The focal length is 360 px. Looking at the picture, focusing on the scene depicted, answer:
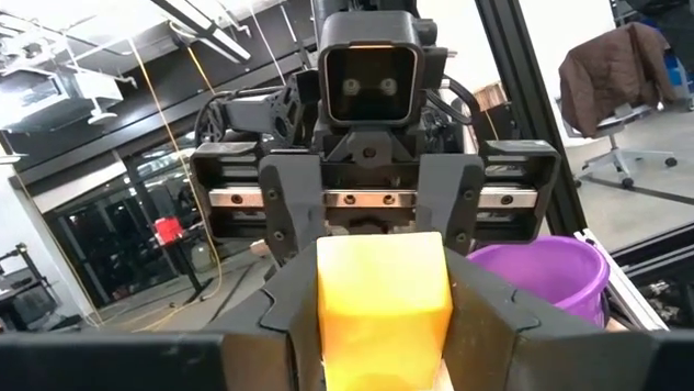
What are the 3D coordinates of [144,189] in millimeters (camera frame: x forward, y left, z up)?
(4648, 2670, 79)

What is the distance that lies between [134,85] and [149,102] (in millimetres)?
279

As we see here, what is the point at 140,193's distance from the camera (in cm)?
465.8

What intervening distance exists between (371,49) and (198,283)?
506.9 cm

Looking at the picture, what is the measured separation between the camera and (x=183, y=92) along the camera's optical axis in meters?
4.439

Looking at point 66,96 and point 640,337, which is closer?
point 640,337

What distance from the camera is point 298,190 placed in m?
0.166

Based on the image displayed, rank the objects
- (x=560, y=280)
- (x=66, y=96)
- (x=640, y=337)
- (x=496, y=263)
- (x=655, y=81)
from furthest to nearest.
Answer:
1. (x=66, y=96)
2. (x=655, y=81)
3. (x=496, y=263)
4. (x=560, y=280)
5. (x=640, y=337)

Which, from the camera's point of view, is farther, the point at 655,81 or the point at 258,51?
the point at 258,51

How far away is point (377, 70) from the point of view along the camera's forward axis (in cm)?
16.9

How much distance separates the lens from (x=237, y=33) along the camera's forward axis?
421.8 cm

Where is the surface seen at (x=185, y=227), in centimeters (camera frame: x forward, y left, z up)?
(448.0, 204.2, -41.1)

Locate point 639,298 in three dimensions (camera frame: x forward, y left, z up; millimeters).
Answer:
(399, -335, -117)

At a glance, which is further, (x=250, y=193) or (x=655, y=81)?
(x=655, y=81)

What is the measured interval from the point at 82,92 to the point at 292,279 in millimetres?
4901

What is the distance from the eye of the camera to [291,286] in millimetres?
75

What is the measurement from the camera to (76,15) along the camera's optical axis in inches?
127.66

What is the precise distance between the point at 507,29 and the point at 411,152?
329 mm

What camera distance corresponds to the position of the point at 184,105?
4462 mm

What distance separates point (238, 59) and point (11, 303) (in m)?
3.409

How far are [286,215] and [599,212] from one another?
2980 millimetres

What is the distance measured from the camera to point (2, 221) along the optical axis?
4268mm

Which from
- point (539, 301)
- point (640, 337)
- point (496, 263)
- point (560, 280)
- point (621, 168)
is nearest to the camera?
point (640, 337)
